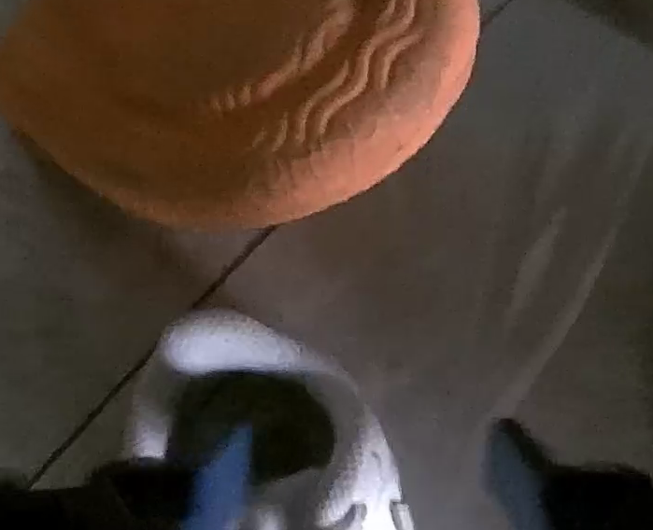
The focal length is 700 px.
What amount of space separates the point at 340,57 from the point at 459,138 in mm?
103

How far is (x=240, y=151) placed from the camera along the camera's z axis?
6.80 inches

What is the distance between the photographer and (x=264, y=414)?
0.435 feet

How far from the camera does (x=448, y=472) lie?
0.20m

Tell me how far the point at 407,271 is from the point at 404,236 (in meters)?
0.01

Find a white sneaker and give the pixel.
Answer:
(248,347)

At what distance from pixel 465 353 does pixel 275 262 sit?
0.07m

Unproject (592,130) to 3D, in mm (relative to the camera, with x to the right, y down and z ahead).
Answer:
(103, -53, 253)

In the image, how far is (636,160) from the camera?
0.799 ft

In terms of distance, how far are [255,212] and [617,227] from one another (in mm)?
131

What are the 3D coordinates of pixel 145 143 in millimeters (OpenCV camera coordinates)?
(-52, -34, 191)

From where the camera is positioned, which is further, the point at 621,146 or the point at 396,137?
the point at 621,146

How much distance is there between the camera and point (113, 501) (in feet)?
0.27

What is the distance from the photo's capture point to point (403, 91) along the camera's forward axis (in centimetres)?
16.4

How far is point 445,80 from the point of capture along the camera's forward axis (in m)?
0.17

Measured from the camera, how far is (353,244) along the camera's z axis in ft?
0.79

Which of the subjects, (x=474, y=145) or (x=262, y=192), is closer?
(x=262, y=192)

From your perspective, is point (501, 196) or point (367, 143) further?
point (501, 196)
